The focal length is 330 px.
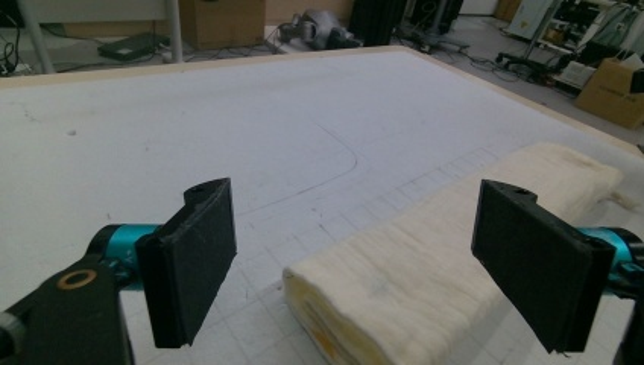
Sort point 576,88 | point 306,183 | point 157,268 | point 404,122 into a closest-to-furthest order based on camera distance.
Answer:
point 157,268, point 306,183, point 404,122, point 576,88

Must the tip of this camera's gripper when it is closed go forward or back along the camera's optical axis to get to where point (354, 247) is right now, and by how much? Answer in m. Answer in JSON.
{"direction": "forward", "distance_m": 0.055}

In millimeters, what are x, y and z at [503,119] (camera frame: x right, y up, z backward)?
(228, 80, -413)

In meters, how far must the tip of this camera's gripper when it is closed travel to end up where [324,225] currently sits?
0.105

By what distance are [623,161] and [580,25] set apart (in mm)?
4252

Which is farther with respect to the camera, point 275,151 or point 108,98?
point 108,98

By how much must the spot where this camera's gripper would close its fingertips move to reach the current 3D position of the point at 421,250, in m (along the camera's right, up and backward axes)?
(0.043, -0.028, -0.060)

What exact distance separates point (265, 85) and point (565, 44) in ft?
14.116

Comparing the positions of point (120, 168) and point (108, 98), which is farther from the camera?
point (108, 98)

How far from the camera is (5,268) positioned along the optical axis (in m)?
0.158

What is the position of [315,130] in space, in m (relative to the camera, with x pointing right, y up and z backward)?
(-0.007, 0.050, -0.312)

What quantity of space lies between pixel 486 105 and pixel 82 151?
452 mm

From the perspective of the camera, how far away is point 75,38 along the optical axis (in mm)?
2001

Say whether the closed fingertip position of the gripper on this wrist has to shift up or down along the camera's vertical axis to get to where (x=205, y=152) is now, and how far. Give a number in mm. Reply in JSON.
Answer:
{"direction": "up", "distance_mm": 30}

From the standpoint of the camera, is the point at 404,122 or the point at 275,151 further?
the point at 404,122

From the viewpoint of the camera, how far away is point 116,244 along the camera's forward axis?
7.4 centimetres

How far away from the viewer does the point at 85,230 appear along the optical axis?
0.597ft

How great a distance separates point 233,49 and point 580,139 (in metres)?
2.275

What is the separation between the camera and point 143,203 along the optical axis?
8.07 inches

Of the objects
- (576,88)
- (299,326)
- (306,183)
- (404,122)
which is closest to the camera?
(299,326)

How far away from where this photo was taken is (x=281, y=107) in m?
0.338

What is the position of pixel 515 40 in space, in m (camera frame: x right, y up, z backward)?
(2.441, 1.795, -4.131)

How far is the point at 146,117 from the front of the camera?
28.1cm

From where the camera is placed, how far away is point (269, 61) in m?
0.436

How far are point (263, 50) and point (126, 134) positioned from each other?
2.304 meters

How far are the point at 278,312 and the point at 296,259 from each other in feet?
0.114

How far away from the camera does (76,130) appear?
25.1 cm
